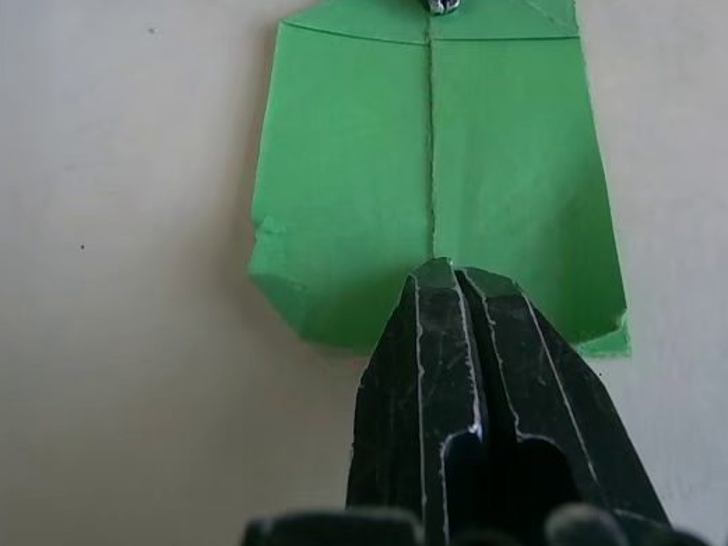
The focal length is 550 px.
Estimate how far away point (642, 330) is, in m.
0.102
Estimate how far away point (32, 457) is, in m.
0.088
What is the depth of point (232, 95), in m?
0.119
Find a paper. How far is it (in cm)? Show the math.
Pixel: (425, 136)
Edge pixels: (257, 171), (591, 115)
Apparent size = sqrt((591 - 257)**2 + (171 - 115)**2) = 339 px
True size ~ 7.3 cm
Depth = focal length * true size / apparent size = 550 * 7.3 / 339 = 11.8 cm
